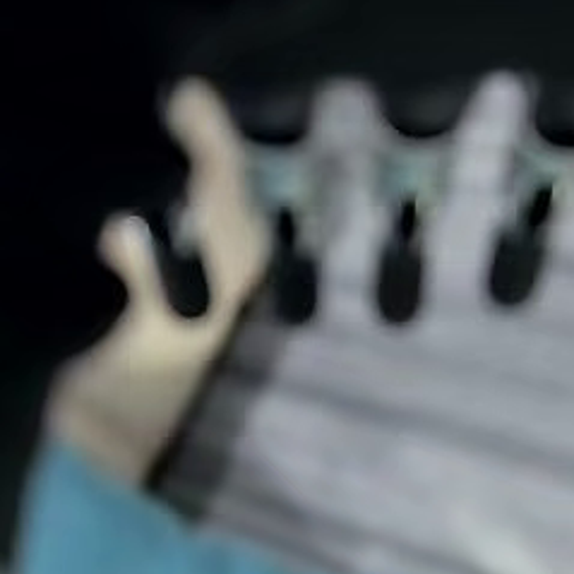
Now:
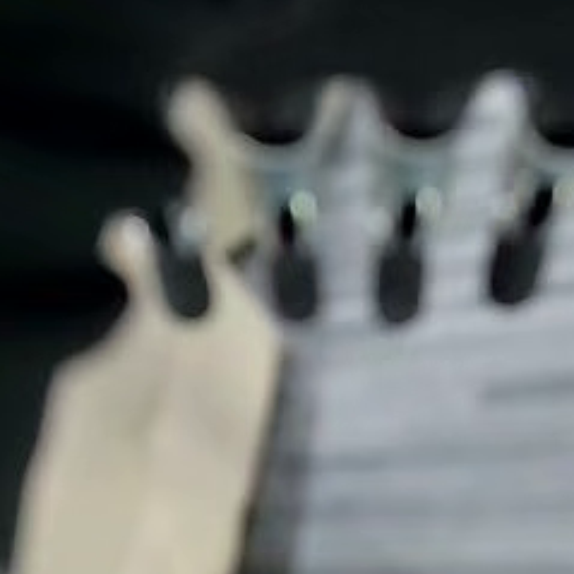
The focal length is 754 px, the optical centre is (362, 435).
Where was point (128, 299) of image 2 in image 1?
on the gripper
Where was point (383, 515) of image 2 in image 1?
[374, 345]
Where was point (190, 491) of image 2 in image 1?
hidden
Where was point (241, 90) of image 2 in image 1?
on the gripper
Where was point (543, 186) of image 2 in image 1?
on the gripper
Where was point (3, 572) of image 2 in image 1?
on the gripper
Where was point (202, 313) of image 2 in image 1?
on the gripper
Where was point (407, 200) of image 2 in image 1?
on the gripper
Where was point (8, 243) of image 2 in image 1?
on the gripper
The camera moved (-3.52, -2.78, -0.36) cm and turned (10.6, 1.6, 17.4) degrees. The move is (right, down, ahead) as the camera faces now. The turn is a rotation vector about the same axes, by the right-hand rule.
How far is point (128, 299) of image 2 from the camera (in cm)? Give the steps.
Match in image 1: it moves with the camera, so can't triangulate
Estimated depth ~ 7.6 cm
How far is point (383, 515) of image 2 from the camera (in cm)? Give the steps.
Match in image 1: (374, 345)
Lens distortion: small
Corrected for the turn = (374, 345) rotated by (-10.6, -1.6, -17.4) degrees = (347, 487)
Shift in x = 347 - 383 = -36 px
Pixels from centre = 347 - 362 = -15 px
Depth = (focal length * move right - pixels from centre * move ahead) / shift = (754 * (-3.52) - (-15) * (-0.36)) / (-36) = (-2654.08 - 5.4) / (-36) = -2659.48 / (-36) = 73.9 cm
